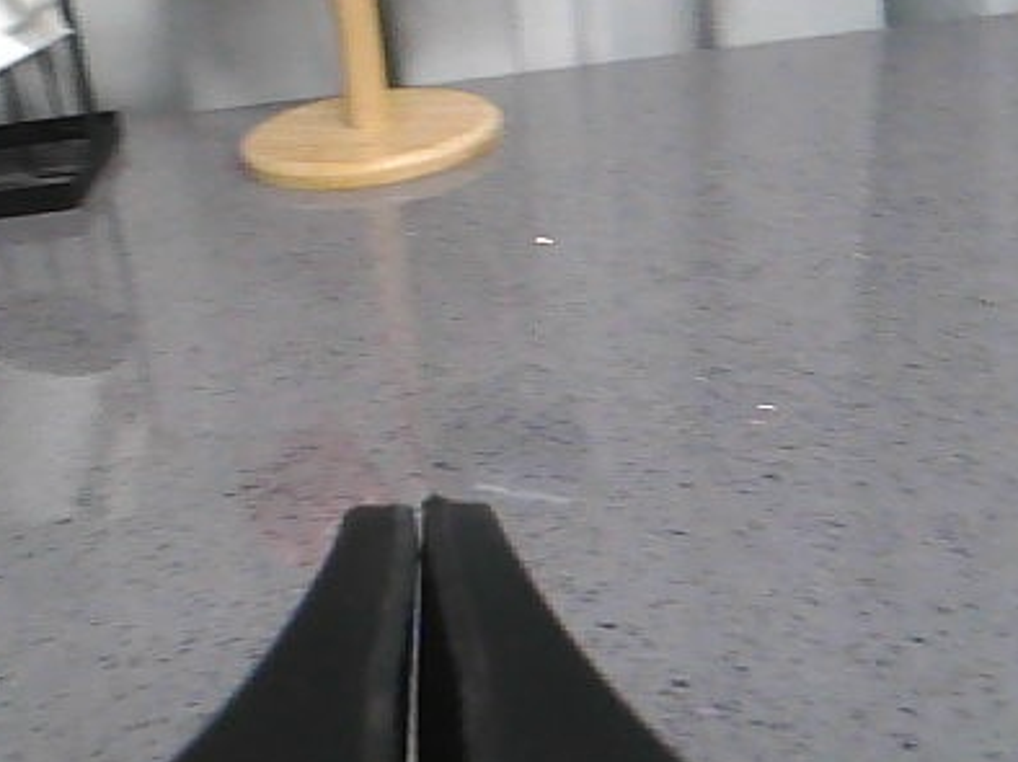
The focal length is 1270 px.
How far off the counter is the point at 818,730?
0.0 cm
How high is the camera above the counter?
19.1 cm
